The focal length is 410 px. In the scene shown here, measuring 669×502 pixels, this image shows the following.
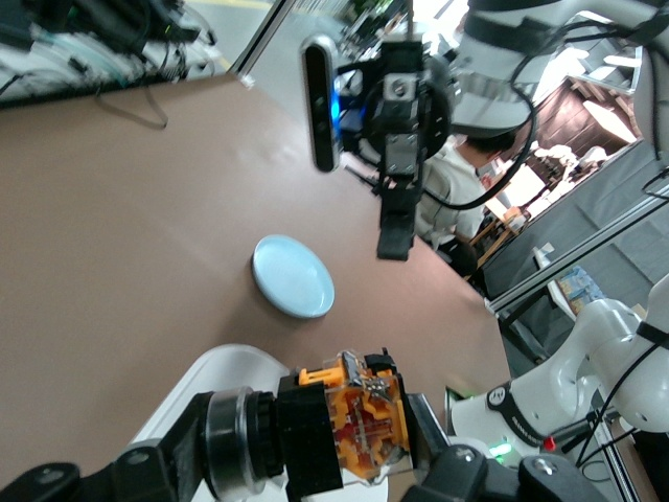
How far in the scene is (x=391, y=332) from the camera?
939mm

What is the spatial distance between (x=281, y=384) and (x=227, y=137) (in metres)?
0.955

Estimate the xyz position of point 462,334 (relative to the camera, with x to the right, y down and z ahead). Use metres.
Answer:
(0.367, 0.231, 1.191)

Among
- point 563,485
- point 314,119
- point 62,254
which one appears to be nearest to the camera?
point 563,485

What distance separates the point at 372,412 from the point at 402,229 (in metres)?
0.274

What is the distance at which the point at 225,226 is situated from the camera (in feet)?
2.529

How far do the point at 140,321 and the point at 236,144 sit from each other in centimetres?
58.8

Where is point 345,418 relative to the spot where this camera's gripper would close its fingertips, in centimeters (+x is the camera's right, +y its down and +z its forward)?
(1.3, -1.4, -4.4)

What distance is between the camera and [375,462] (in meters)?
0.118

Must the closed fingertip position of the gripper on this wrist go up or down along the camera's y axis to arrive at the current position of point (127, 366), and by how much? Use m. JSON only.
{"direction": "down", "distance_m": 0.071}

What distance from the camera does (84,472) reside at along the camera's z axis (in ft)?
1.288

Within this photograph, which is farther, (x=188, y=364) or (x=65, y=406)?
(x=188, y=364)

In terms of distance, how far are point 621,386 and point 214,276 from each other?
2.302 feet

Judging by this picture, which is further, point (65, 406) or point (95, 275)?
point (95, 275)

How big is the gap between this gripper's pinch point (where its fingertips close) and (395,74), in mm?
264

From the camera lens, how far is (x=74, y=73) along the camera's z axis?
748 millimetres

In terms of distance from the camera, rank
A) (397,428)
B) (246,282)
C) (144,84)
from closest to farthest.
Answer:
(397,428)
(246,282)
(144,84)

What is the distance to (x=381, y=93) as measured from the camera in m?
0.323

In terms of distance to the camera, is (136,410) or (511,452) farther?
(511,452)

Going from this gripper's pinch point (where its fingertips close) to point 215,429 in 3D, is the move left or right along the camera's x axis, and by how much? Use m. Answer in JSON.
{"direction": "left", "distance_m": 0.026}

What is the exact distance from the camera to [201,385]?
429 mm

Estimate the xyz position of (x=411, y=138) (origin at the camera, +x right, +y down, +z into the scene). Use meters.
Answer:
(0.060, -0.096, 0.333)

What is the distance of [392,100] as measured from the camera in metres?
0.320

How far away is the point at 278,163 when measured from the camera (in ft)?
3.558

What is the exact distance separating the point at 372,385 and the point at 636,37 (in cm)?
47.8

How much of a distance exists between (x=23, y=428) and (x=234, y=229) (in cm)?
46.7

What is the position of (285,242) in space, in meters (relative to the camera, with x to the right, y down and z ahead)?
(-0.110, -0.028, 0.859)
